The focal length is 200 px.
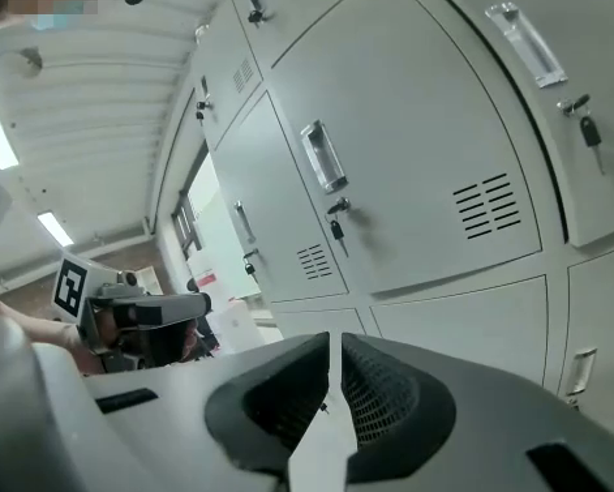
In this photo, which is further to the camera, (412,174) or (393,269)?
(393,269)

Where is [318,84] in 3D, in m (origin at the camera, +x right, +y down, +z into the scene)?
(0.011, -0.249, 0.254)

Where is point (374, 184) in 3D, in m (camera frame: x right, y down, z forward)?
(0.088, -0.081, 0.242)

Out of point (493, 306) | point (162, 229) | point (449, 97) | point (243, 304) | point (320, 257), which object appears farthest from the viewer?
point (162, 229)

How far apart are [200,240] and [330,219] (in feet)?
10.668

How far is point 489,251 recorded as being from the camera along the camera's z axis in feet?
0.568

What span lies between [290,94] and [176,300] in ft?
1.156

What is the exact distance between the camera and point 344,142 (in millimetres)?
252

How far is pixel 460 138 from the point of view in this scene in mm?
163

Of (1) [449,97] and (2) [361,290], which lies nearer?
(1) [449,97]

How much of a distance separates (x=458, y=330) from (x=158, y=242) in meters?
5.070

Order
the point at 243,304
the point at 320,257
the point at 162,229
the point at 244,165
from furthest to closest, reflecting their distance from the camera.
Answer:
the point at 162,229
the point at 243,304
the point at 244,165
the point at 320,257

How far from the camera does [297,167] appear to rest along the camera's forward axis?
0.339 meters

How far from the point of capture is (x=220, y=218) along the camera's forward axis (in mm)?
2378

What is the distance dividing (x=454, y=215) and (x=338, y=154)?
0.575 feet

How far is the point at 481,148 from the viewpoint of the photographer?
151mm

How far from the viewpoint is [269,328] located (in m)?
2.091

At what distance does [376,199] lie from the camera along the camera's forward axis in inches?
9.69

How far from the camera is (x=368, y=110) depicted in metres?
0.219

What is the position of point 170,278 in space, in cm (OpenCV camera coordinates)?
(-299.8, 70.8, 395.7)

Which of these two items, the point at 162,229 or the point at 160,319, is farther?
the point at 162,229

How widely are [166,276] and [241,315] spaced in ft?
11.486

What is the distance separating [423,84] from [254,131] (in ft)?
1.093
